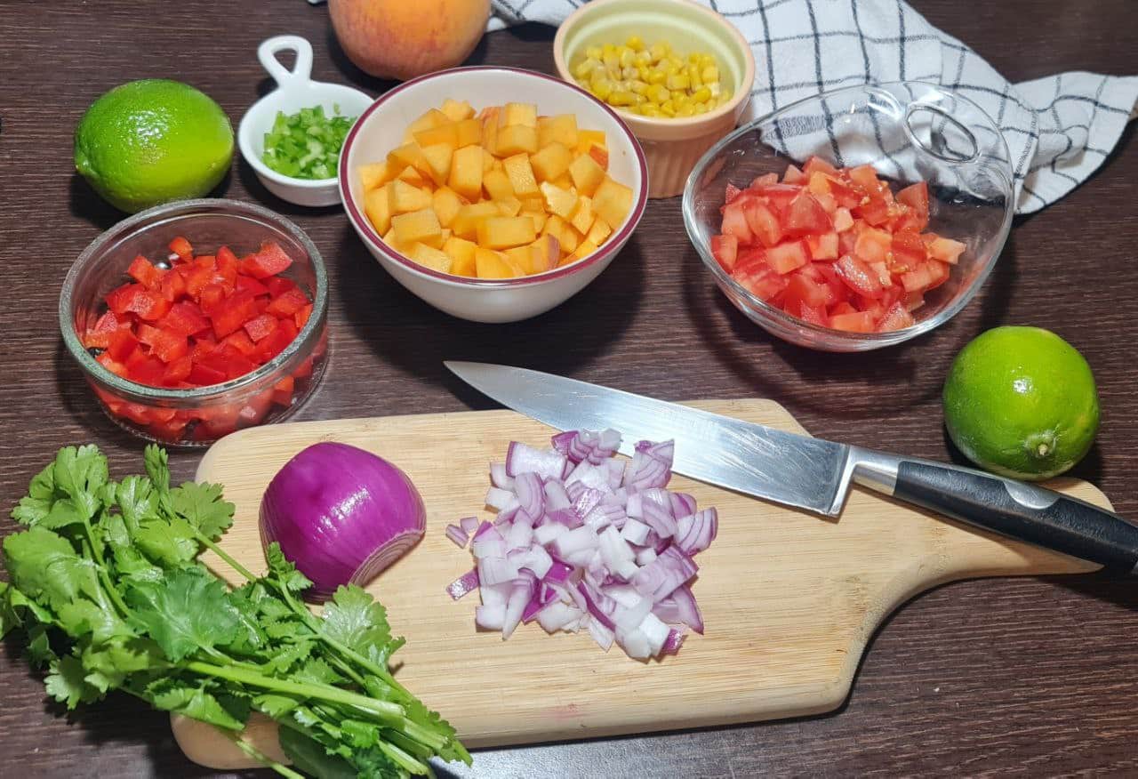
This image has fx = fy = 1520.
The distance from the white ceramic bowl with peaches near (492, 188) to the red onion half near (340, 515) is 0.167 m.
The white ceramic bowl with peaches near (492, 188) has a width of 0.135 m.
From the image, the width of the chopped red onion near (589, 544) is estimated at 0.101 m.
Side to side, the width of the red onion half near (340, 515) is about 0.065 m.
